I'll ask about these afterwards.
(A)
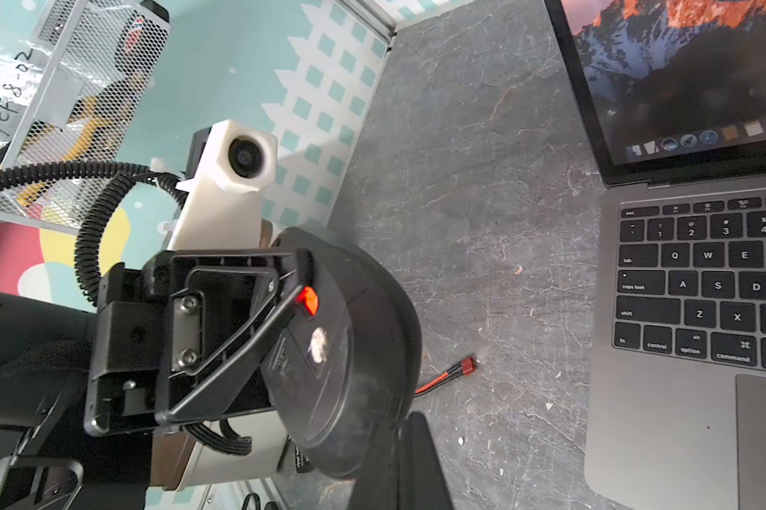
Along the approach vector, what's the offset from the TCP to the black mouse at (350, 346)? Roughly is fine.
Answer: ~2 cm
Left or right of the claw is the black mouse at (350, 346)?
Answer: left
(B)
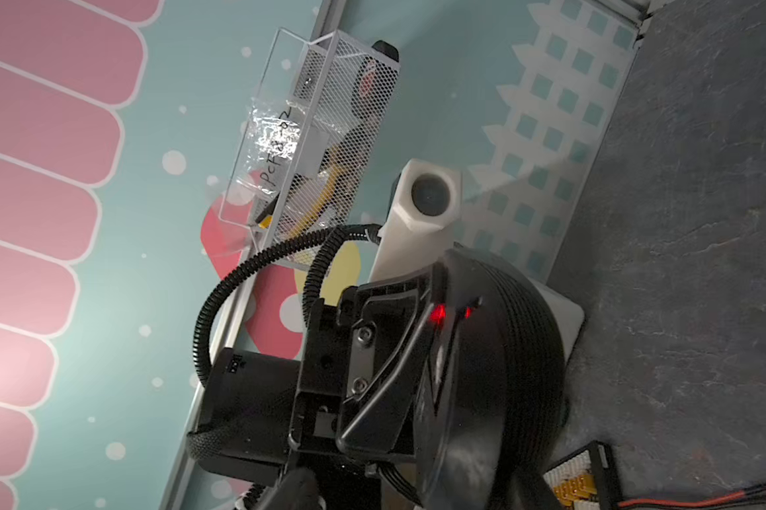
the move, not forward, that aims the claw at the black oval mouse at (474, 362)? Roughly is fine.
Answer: right by 1 cm, up by 2 cm
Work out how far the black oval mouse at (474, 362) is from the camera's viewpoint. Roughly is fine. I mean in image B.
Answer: ~10 cm
